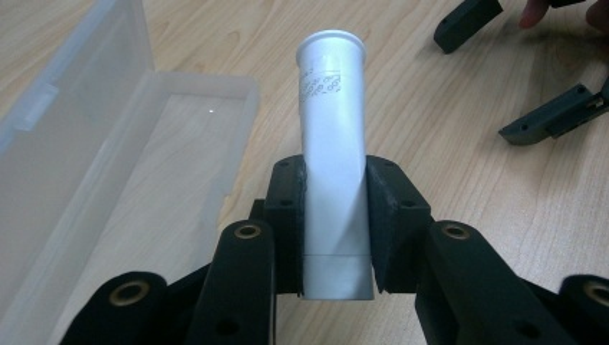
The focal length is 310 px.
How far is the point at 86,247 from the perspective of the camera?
0.172 metres

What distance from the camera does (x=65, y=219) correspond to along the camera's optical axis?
0.162 meters

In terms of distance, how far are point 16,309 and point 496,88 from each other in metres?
0.292

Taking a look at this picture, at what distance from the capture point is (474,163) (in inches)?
6.93

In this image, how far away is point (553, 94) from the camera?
192 millimetres

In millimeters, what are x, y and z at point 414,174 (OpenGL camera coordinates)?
(62, -1, -176)

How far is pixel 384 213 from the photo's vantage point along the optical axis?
0.266ft

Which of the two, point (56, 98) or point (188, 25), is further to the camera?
point (188, 25)

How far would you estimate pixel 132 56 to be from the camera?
0.570ft

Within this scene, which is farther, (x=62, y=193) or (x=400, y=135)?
(x=400, y=135)

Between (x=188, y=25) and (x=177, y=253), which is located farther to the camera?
(x=188, y=25)

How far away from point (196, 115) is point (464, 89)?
17.8 centimetres

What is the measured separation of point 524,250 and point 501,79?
0.371 ft

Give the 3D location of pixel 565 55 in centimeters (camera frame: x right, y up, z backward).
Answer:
(17.3, 7.8, -20.6)

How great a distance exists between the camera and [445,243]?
68 mm

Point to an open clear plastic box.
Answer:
(108, 189)

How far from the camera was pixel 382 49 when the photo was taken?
22.5 centimetres

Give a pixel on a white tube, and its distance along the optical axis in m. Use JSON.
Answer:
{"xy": [331, 121], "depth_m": 0.097}

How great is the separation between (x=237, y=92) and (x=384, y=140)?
104 mm
